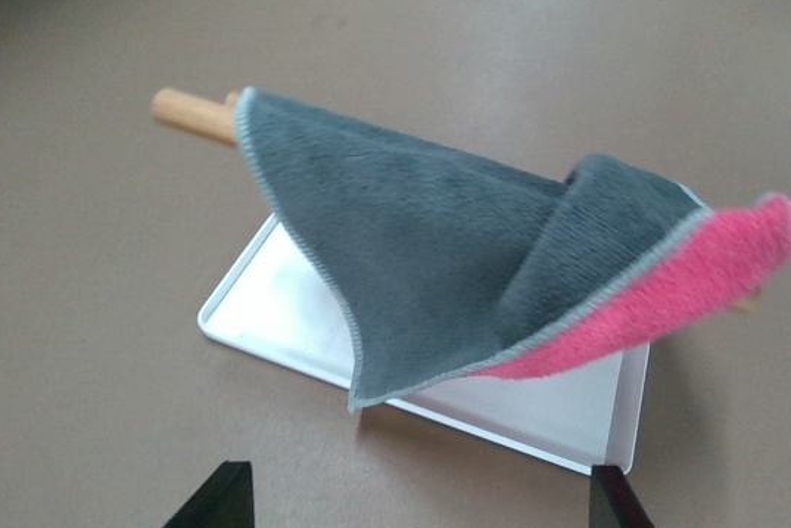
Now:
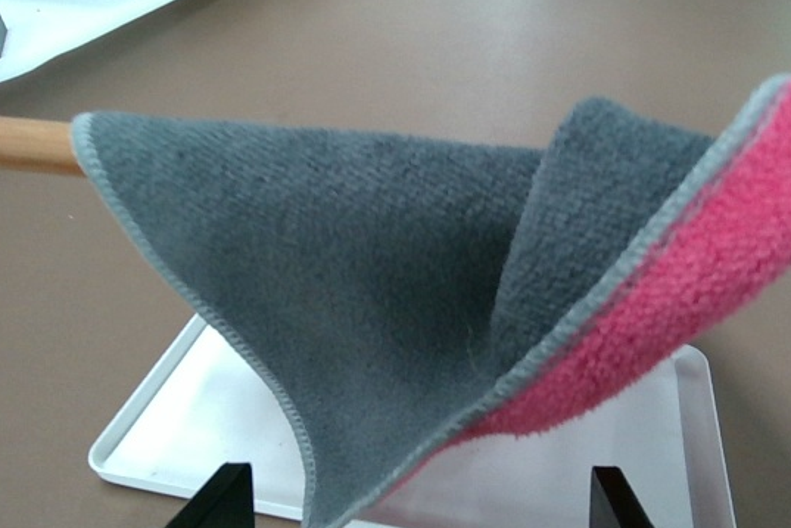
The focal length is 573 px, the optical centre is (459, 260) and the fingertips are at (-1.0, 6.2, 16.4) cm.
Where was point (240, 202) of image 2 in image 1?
[349, 199]
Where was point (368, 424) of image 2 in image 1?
[404, 338]
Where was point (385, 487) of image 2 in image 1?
[415, 388]
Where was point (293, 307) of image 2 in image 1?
[369, 261]
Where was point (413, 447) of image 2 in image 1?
[434, 364]
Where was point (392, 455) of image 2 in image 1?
[417, 363]
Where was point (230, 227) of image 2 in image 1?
[339, 211]
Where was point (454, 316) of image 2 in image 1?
[475, 287]
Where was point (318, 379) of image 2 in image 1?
[374, 304]
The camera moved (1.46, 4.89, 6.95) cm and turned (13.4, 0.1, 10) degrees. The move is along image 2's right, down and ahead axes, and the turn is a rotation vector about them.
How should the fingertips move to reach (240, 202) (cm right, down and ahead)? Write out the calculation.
Match in image 1: (349, 199)
Lens distortion: small
Without the rotation = (349, 199) rotated by (-13.4, -0.1, -10) degrees = (350, 353)
Shift in y = 353 − 202 = 151 px
Pixels from centre = 353 − 260 = 93 px
Depth = (focal length × move down − pixels from centre × move ahead) ÷ shift = (573 × 4.89 − 93 × 6.95) ÷ 151 = (2801.97 − 646.35) ÷ 151 = 2155.62 ÷ 151 = 14.3 cm
Right of the camera = (x − centre x) × depth ÷ focal length = (240 − 459) × 14.3 ÷ 573 = -5.5 cm
Down from the camera = (y − centre y) × depth ÷ focal length = (202 − 260) × 14.3 ÷ 573 = -1.4 cm
Offset = (right, down, depth) − fingertips = (-5.5, -1.4, 14.3) − (-1.0, 6.2, 16.4) = (-4.5, -7.6, -2.1) cm
Between the fingers? no
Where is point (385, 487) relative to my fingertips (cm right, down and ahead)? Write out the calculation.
Match in image 1: (415, 388)
Lens distortion: small
Without the rotation = (415, 388) rotated by (-13.4, -0.1, -10) degrees = (447, 545)
Shift in x = 447 − 385 = 62 px
Pixels from centre = 447 − 459 = -12 px
Depth = (focal length × move right − pixels from centre × move ahead) ÷ shift = (573 × 1.46 − (-12) × 6.95) ÷ 62 = (836.58 − (-83.4)) ÷ 62 = 919.98 ÷ 62 = 14.8 cm
Right of the camera = (x − centre x) × depth ÷ focal length = (385 − 459) × 14.8 ÷ 573 = -1.9 cm
Down from the camera = (y − centre y) × depth ÷ focal length = (487 − 260) × 14.8 ÷ 573 = 5.9 cm
Offset = (right, down, depth) − fingertips = (-1.9, 5.9, 14.8) − (-1.0, 6.2, 16.4) = (-0.9, -0.3, -1.6) cm
Between the fingers? yes
